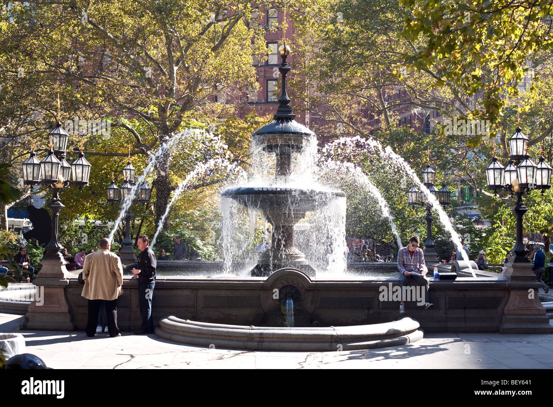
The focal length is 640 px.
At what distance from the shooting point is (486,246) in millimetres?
25719

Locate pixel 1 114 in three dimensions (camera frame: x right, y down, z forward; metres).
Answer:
(-11.71, -3.78, 27.12)

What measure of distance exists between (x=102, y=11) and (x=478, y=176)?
2047cm

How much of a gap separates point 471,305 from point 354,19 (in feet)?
69.6

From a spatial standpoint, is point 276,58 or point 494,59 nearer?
point 494,59

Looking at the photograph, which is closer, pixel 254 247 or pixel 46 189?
pixel 254 247

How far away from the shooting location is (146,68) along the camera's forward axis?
28.2 meters

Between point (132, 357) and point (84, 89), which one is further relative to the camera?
point (84, 89)

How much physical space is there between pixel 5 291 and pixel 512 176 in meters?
13.3

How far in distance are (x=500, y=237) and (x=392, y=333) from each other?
16.9 metres

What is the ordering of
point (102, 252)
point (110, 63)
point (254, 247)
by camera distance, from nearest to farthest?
point (102, 252) → point (254, 247) → point (110, 63)

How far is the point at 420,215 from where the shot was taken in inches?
1142

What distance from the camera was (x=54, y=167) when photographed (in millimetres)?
12281

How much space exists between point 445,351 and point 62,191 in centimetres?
2695

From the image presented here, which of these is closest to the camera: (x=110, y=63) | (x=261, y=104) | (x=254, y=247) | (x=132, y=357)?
(x=132, y=357)

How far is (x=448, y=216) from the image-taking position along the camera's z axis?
31.4 meters

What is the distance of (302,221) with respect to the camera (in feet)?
109

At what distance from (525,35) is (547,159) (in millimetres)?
24470

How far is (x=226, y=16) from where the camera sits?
31797 millimetres

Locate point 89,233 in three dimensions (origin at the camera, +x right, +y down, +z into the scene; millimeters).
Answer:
(-9313, 1494, 31734)

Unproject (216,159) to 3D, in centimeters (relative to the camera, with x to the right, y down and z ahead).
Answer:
(-284, -206, 3009)

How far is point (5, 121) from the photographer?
28.2m

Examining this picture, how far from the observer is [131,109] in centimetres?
2809
